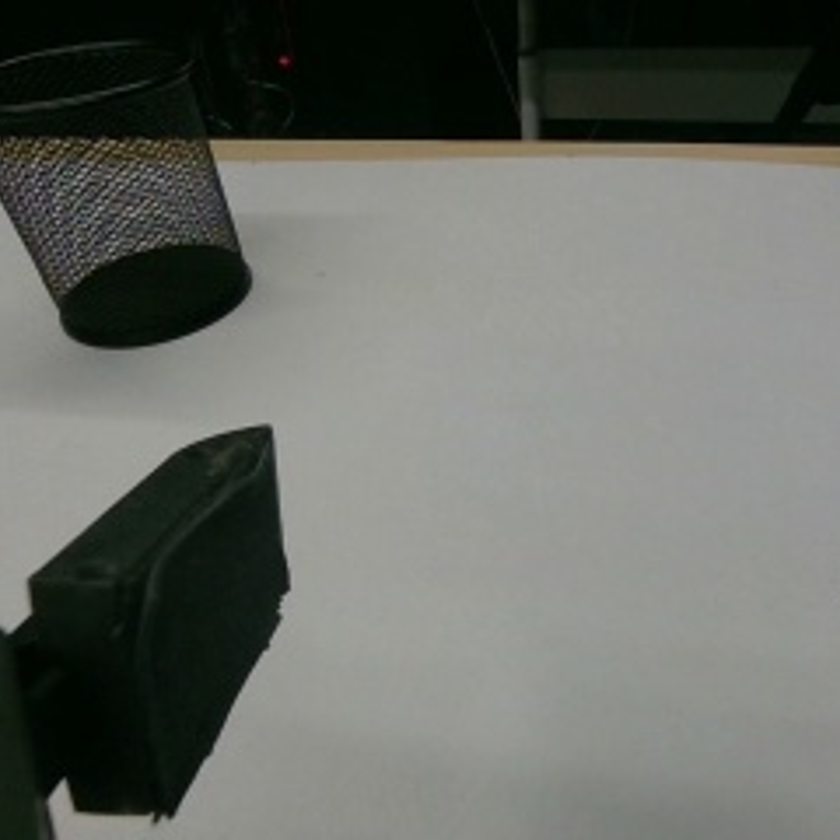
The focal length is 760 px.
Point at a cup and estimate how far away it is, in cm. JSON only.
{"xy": [78, 113], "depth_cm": 25.8}
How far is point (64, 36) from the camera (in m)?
1.40
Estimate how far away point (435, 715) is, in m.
0.18
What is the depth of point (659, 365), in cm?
28.2
